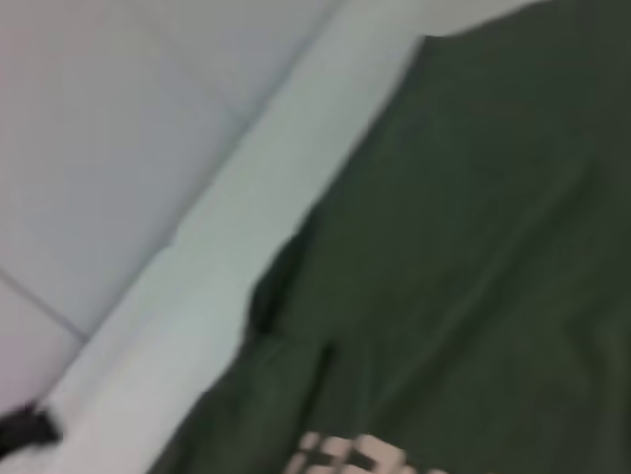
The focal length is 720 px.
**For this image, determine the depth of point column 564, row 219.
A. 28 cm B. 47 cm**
B

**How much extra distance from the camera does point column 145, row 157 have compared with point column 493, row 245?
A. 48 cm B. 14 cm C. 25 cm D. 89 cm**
A

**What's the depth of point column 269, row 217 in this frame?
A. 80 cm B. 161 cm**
A

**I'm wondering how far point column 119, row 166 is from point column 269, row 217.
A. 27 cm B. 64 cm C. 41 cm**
A

